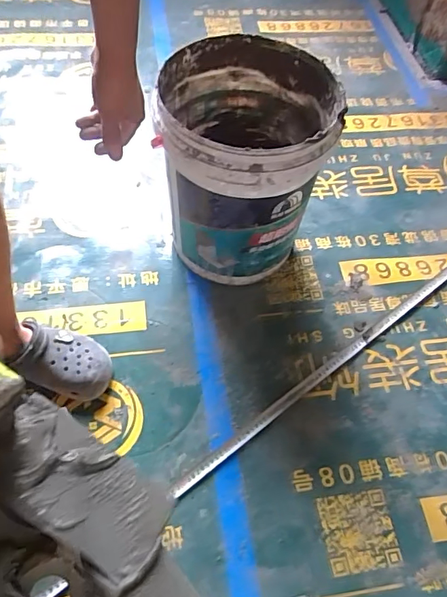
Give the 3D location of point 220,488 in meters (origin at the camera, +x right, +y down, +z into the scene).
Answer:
(-0.005, 0.307, 0.768)

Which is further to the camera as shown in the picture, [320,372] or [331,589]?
[320,372]

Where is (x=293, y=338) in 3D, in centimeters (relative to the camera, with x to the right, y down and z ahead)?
(13.9, 7.9, 94.0)

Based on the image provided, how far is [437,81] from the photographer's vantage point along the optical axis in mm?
1396

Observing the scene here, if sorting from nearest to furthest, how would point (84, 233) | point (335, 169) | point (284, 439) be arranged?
point (284, 439) → point (84, 233) → point (335, 169)

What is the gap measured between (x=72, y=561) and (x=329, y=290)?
0.741m

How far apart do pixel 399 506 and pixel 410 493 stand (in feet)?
0.096

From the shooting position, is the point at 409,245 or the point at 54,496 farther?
the point at 409,245

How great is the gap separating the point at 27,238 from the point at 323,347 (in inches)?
26.27

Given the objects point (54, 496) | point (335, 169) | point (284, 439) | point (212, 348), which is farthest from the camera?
point (335, 169)

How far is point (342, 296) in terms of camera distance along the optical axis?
1002 mm

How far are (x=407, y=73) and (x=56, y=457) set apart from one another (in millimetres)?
1464

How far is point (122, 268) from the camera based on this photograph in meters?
1.009

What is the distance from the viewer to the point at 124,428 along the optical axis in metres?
0.830

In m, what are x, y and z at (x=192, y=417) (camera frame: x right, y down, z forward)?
(-0.055, 0.211, 0.839)

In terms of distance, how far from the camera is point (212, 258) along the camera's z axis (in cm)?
91.9

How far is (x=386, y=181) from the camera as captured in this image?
1.175m

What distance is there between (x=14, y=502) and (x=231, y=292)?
0.650 meters

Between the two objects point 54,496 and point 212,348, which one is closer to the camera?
point 54,496

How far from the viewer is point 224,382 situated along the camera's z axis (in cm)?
88.8

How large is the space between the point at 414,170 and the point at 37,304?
96.0cm

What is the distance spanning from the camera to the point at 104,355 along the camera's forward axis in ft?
2.824

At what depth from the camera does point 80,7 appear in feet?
5.012
